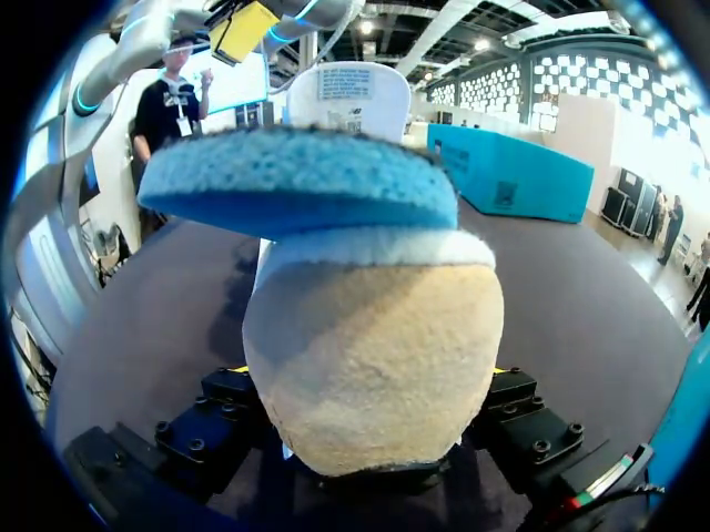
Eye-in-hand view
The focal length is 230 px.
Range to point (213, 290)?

198 millimeters.

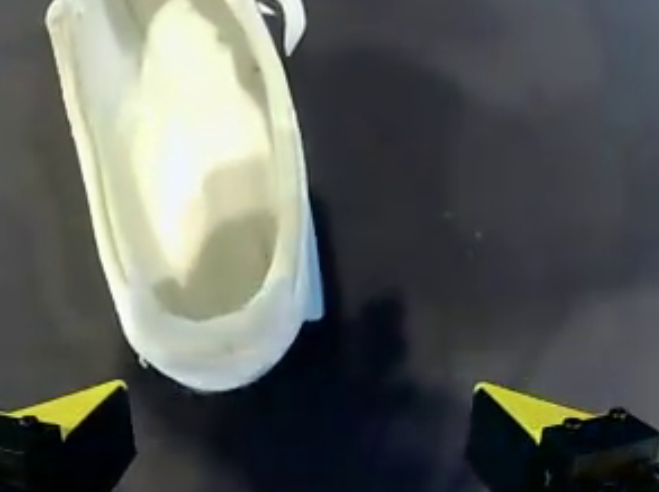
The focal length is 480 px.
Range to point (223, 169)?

214 millimeters.

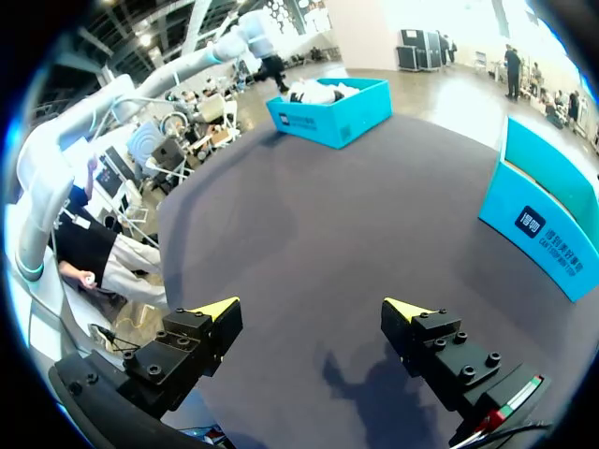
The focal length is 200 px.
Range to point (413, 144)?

470 millimeters.

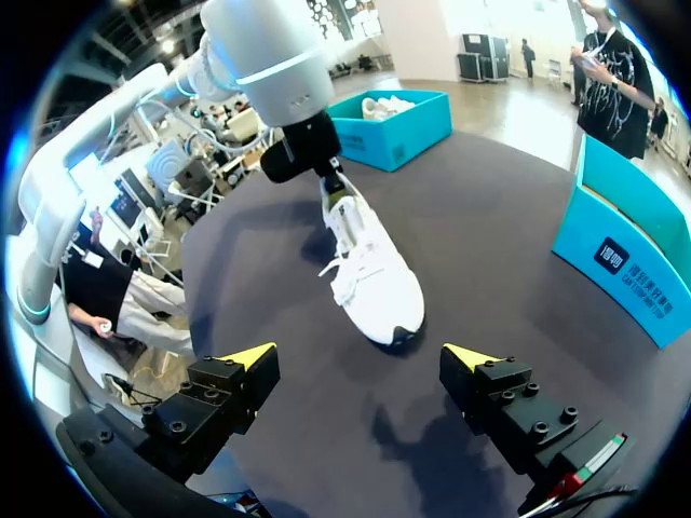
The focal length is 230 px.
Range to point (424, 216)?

420 millimeters.

